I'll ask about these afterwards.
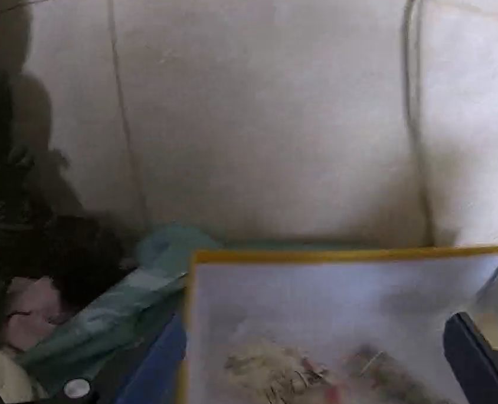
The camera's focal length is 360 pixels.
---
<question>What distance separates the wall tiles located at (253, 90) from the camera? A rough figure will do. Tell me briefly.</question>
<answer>About 0.30 m.</answer>
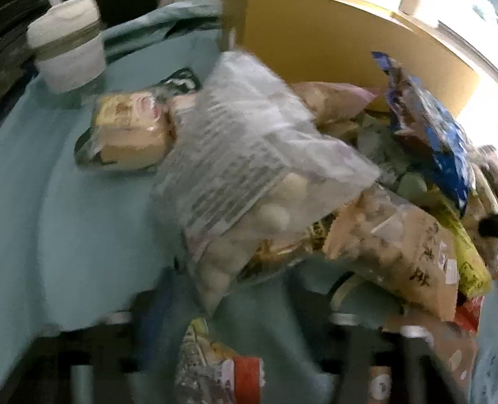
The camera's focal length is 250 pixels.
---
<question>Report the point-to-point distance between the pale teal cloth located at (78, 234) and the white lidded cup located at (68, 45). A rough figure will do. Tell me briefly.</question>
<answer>About 0.18 m apart.</answer>
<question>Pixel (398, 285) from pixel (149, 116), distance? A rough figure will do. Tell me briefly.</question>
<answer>Around 0.19 m.</answer>
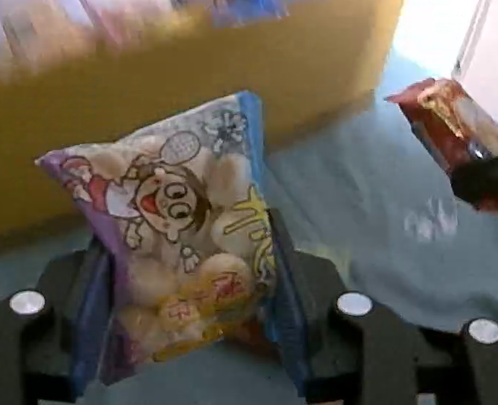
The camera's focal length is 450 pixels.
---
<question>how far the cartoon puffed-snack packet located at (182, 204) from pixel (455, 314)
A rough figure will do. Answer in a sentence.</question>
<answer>They're about 0.22 m apart.</answer>
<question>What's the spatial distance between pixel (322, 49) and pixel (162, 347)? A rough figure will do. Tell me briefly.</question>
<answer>Roughly 0.22 m.</answer>
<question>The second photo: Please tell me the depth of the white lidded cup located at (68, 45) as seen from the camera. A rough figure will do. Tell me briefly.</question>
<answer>0.15 m, roughly.</answer>
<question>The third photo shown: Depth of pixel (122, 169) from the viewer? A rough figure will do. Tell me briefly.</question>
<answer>0.10 m, roughly.</answer>
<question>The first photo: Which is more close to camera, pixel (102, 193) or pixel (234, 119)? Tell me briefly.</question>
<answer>Closer: pixel (234, 119)</answer>
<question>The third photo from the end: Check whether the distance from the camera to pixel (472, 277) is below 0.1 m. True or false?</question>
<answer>false</answer>
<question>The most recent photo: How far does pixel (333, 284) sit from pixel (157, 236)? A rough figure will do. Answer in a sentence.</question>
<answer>I'd say 0.04 m.</answer>
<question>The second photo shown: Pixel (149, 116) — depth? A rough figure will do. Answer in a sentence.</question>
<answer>Pixel (149, 116) sits about 0.16 m away.</answer>
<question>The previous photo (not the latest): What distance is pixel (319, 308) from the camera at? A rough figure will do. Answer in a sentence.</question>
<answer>It's 0.08 m away.</answer>
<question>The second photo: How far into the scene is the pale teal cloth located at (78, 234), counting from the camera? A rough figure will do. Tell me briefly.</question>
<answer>Maybe 0.14 m.</answer>
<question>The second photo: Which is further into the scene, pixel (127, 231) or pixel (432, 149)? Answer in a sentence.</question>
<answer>I think pixel (127, 231).</answer>
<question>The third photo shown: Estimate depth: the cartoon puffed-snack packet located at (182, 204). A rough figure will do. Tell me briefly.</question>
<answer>Depth: 0.10 m.</answer>
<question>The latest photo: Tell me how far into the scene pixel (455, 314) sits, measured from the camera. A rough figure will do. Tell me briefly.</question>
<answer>0.25 m from the camera.</answer>
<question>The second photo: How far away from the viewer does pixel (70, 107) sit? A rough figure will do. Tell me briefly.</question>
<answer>Roughly 0.20 m from the viewpoint.</answer>
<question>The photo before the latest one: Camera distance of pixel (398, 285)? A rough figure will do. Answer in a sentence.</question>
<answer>It's about 0.11 m away.</answer>
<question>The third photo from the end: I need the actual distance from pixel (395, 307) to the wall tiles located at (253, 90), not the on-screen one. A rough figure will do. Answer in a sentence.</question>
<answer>They're about 0.27 m apart.</answer>
